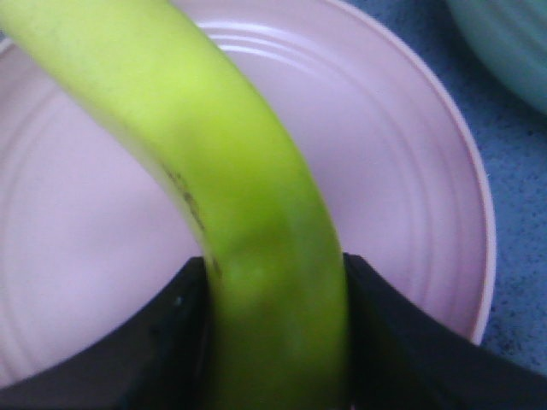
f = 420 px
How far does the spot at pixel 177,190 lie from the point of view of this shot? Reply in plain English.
I'd estimate 9.6 centimetres.

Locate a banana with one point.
231,188

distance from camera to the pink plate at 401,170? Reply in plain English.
The pink plate at 401,170 sits about 17.3 centimetres away.

